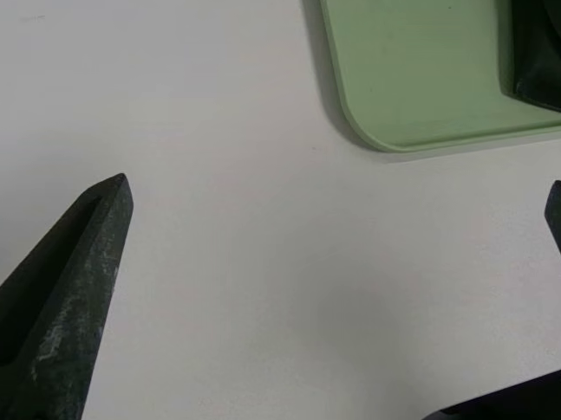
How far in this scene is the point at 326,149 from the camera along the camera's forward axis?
305mm

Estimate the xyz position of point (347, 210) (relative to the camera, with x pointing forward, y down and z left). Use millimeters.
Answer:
(304, 0, -37)

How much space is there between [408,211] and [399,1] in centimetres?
12.5

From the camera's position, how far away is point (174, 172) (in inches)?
11.02

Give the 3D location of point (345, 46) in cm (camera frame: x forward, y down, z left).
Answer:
(31.3, -9.2, -3.7)

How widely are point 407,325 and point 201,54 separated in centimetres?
18.2

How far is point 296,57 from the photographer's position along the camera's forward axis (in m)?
0.31

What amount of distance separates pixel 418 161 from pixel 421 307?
83 millimetres

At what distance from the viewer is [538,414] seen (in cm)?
40.6

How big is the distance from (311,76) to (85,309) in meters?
0.24

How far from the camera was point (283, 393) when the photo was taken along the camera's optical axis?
281mm

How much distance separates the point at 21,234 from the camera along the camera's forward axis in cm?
25.6

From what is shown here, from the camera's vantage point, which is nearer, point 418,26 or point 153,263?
point 153,263

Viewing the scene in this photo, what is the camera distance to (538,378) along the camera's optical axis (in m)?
0.33

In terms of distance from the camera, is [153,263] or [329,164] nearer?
[153,263]

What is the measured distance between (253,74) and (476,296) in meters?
0.18

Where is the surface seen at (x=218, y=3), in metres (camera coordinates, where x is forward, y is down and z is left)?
(0.298, -0.110, 0.032)

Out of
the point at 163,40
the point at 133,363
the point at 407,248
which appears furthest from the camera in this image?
the point at 407,248

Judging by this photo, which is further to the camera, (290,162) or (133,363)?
(290,162)

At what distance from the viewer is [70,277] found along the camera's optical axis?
0.298ft

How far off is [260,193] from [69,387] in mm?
206

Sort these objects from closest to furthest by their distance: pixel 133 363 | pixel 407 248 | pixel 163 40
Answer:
pixel 133 363 → pixel 163 40 → pixel 407 248

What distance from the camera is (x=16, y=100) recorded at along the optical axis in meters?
0.26
